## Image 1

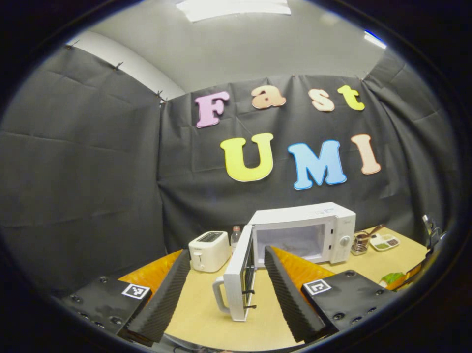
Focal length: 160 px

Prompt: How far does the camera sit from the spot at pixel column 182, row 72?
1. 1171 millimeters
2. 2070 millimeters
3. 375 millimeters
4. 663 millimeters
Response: 2

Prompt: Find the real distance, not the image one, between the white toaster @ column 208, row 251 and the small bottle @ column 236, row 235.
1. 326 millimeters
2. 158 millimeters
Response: 2

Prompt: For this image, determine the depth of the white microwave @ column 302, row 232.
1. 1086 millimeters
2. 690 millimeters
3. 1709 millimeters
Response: 2

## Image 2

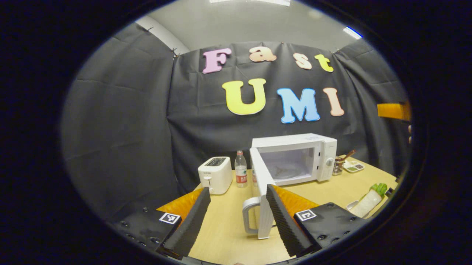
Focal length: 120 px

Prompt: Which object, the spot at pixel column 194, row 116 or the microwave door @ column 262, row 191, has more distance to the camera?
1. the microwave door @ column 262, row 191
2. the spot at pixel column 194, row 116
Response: 2

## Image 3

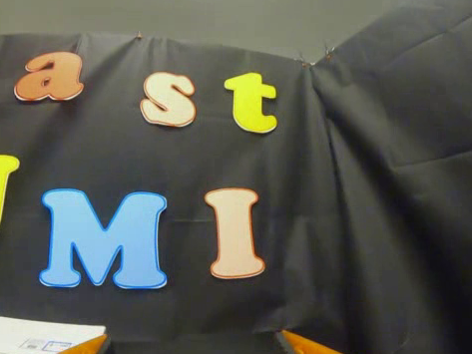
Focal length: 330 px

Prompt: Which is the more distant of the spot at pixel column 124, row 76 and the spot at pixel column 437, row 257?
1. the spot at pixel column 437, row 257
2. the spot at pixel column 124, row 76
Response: 2

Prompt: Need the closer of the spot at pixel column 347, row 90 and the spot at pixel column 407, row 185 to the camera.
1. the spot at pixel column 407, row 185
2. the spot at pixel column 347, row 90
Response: 1

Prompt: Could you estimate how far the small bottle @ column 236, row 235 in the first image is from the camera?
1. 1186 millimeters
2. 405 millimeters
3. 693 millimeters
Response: 3

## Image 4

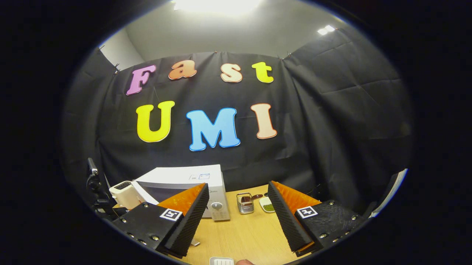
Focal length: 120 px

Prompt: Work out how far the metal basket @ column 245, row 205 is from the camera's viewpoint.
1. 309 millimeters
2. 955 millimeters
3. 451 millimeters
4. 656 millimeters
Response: 3

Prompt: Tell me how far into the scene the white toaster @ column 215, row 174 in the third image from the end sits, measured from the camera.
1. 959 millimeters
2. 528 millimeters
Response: 2

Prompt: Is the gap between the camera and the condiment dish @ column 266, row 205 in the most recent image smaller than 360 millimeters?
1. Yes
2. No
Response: 2

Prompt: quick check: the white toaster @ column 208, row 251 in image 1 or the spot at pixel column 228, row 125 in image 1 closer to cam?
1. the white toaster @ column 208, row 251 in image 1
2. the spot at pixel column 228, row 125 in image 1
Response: 1

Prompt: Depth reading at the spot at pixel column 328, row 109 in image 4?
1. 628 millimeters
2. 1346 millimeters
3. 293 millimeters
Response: 1

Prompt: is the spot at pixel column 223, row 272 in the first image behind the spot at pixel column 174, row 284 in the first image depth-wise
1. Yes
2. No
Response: 1

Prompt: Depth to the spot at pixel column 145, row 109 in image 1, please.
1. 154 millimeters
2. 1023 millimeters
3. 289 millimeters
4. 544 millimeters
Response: 2

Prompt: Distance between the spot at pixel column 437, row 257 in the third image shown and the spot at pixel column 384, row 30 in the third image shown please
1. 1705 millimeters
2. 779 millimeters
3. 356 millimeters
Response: 2

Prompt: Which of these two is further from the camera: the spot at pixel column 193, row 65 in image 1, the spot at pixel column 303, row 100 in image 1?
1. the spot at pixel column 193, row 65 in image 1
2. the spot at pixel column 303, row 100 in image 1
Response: 1

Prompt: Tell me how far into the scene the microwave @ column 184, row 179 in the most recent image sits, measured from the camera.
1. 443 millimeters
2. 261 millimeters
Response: 1

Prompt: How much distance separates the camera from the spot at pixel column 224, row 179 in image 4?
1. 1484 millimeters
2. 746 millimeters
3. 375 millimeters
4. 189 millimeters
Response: 2

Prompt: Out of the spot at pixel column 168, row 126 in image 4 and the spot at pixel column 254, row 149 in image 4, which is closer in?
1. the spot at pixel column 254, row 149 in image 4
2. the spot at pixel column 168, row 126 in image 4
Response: 2

